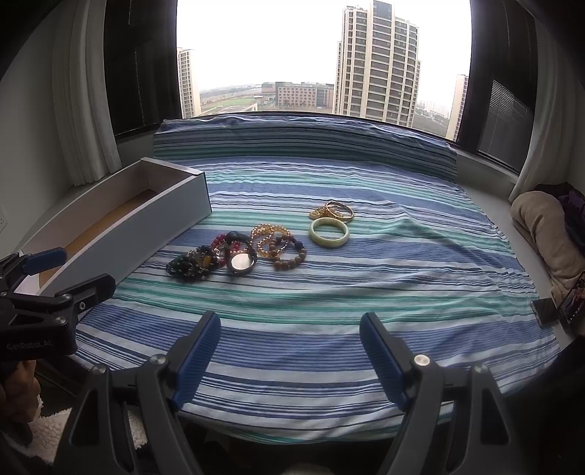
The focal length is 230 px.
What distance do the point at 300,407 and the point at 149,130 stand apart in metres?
1.12

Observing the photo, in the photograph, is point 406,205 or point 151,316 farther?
point 406,205

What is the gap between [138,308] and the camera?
293mm

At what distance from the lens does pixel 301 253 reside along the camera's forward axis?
1.252 feet

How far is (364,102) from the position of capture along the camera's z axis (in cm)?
72.5

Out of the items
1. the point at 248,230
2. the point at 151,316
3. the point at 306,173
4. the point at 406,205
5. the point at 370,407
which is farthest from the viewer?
the point at 306,173

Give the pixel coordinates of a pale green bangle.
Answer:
(329, 232)

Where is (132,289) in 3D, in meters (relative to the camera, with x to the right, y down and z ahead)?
(-0.273, 0.065, 0.319)

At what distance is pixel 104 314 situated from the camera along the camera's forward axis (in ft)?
0.90

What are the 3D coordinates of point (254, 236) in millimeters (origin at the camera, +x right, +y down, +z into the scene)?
(-66, -28, 419)

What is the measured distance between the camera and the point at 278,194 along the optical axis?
0.54m

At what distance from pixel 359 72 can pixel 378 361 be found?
0.97 m

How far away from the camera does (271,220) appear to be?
46.0 cm

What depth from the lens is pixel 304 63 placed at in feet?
2.13

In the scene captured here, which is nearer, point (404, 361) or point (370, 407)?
point (404, 361)

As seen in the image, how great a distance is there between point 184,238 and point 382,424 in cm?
45.2

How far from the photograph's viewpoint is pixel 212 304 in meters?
0.31

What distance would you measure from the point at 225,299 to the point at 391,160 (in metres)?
0.72
